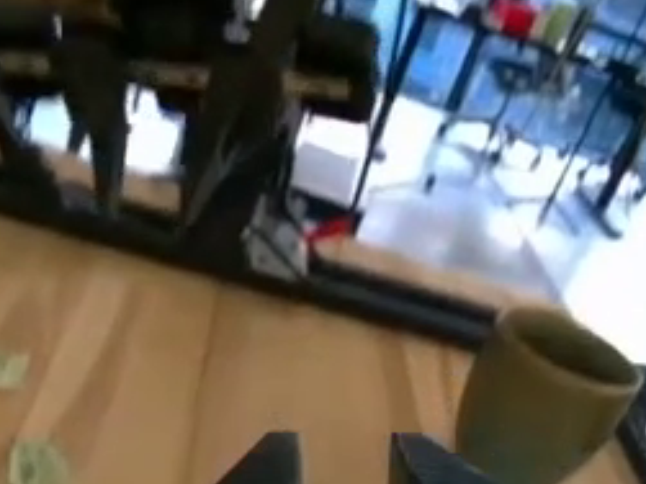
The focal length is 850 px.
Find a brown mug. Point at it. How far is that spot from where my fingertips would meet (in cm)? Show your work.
Where the fingertips would meet: at (366, 478), depth ≈ 10.9 cm
Brown mug: at (554, 382), depth ≈ 50.5 cm
Ahead = object depth − fingertip depth = 50.5 − 10.9 = 39.6 cm
Right of the fingertips ≈ 15.1 cm
Down from the fingertips ≈ 1.0 cm
Straight-line distance = √(ahead² + right² + down²) = √(39.6² + 15.1² + 1.0²) = 42.4 cm
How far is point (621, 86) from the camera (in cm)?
400.9
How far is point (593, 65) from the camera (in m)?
3.966
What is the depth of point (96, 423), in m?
0.506
